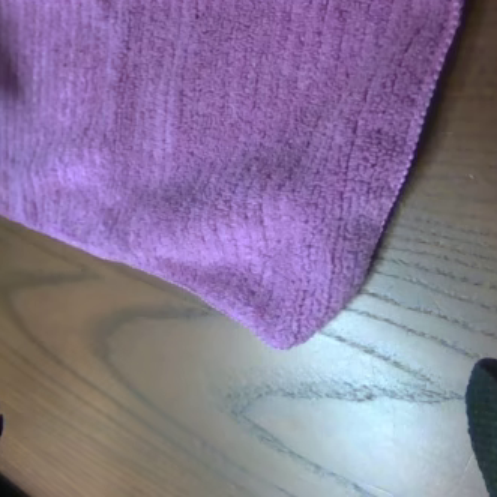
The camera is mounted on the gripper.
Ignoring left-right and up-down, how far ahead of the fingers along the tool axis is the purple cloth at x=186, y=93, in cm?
approximately 14.8 cm
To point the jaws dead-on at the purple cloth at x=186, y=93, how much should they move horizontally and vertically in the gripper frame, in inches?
left: 0.6 in / up: 1.4 in
